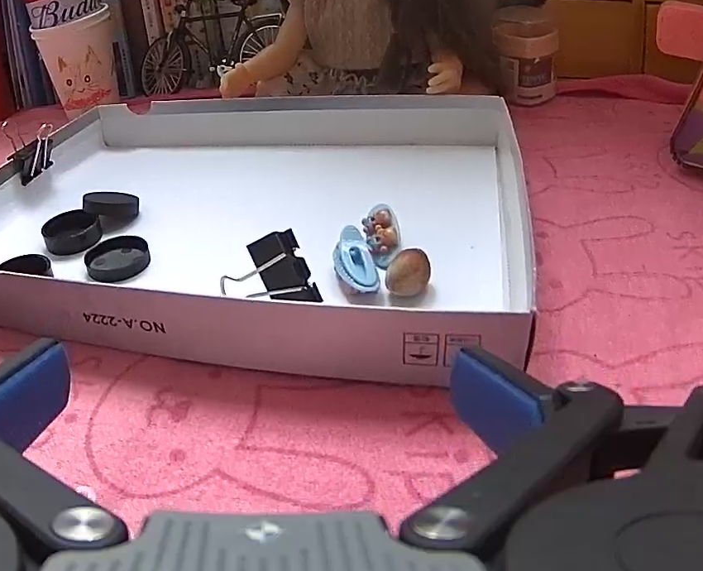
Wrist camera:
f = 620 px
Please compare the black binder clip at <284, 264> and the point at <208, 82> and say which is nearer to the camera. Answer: The black binder clip at <284, 264> is the nearer one.
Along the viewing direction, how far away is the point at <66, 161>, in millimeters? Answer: Maybe 400 mm.
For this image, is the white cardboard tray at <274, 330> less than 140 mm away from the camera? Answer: no
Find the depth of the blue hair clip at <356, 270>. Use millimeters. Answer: About 271 mm.
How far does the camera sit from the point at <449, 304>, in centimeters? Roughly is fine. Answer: 26 cm.
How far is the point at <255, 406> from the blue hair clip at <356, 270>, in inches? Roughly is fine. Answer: My estimate is 3 in.
